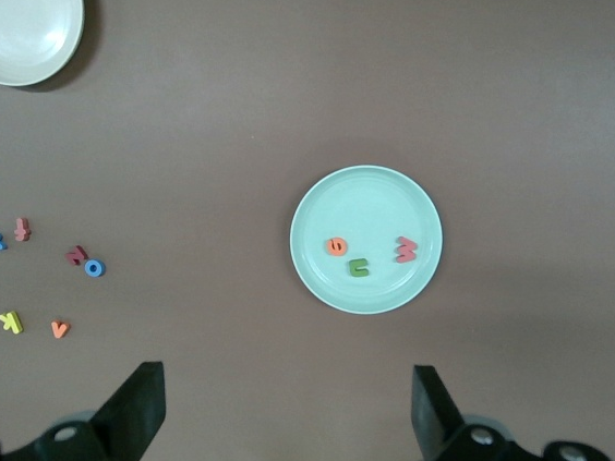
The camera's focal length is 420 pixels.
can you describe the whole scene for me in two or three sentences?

a light turquoise plate sits on a plain grey-brown surface with a few small colorful letter-shaped pieces on it. more of these pieces are scattered on the left, and part of a whitish plate shows in the top left corner. two dark gripper fingers reach in from the bottom edge.

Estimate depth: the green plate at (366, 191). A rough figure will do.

0.56 m

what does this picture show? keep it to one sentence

it's a view from above of a robot gripper over a grey-brown surface with plates and small colorful letter-shaped pieces.

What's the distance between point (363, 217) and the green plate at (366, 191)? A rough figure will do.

0.04 m

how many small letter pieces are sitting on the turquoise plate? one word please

three

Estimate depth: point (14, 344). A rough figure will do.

0.66 m

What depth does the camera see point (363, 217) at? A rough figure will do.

0.56 m

